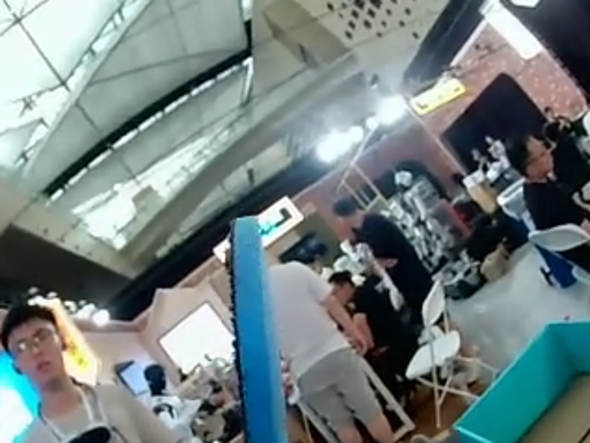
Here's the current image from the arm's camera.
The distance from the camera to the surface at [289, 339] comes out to 7.0 ft.
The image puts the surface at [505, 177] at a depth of 15.7 ft.
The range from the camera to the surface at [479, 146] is 18.2 ft.
